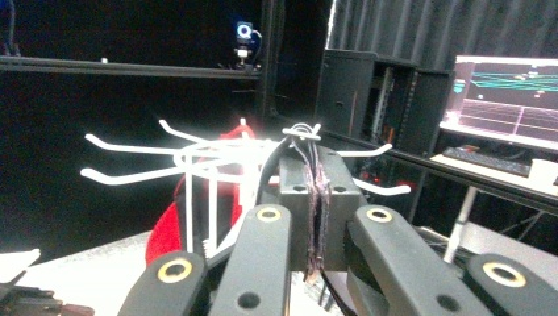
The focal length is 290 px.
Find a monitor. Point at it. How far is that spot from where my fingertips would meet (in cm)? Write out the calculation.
Where the fingertips would meet: at (301, 174), depth ≈ 11.2 cm
Monitor: at (503, 100), depth ≈ 123.5 cm
Forward = object depth − fingertip depth = 123.5 − 11.2 = 112.3 cm
Right of the fingertips ≈ 96.9 cm
Down from the fingertips ≈ -25.4 cm
Straight-line distance = √(forward² + right² + down²) = √(112.3² + 96.9² + (-25.4)²) = 150.5 cm
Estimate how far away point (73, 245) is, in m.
1.31
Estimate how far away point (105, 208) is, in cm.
135.5
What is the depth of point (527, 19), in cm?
144.8
